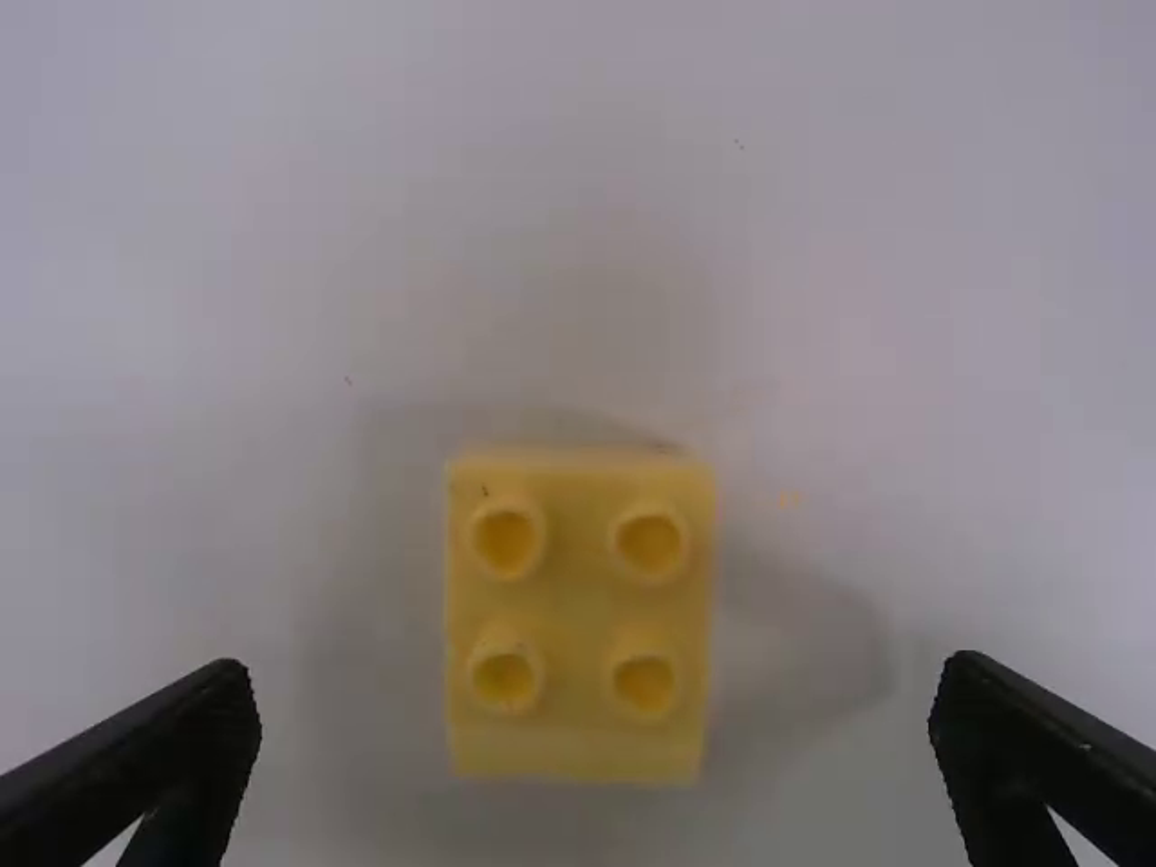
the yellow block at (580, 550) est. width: 1.2 inches
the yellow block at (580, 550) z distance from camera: 3.3 inches
